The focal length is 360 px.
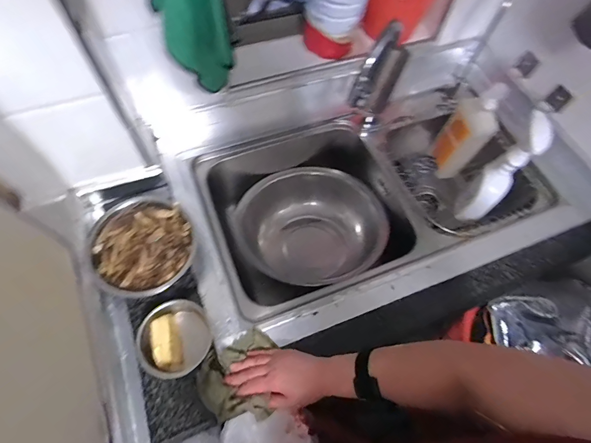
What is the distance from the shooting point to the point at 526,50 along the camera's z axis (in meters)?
0.812

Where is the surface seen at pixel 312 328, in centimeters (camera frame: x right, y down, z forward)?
(3.1, 19.2, 63.9)

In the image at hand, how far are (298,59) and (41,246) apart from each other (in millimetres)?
652

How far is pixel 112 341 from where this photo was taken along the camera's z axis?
0.577 metres

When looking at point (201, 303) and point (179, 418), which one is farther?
point (201, 303)

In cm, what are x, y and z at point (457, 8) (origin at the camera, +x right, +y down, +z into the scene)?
(40.9, -54.0, 90.2)

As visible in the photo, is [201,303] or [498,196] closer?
[201,303]

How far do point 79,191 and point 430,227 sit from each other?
2.283 feet

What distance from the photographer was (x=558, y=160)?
796 millimetres

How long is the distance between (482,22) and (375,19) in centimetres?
29.1

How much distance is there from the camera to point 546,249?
2.488 feet

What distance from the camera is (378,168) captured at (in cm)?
83.2

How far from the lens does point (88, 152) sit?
1.975 feet

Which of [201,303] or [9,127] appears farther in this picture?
[201,303]

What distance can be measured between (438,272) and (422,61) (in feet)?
1.921

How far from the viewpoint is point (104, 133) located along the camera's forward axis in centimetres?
58.6

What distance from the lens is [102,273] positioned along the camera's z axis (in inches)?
23.24

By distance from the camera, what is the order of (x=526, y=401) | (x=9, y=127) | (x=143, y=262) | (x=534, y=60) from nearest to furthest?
1. (x=526, y=401)
2. (x=9, y=127)
3. (x=143, y=262)
4. (x=534, y=60)

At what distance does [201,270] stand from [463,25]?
89.6 cm

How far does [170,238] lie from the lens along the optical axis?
0.636m

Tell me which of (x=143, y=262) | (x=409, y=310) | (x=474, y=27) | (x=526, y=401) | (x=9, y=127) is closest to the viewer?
(x=526, y=401)

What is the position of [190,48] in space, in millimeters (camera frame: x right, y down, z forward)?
(-170, -280, 577)

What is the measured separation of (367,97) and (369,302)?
1.189 feet
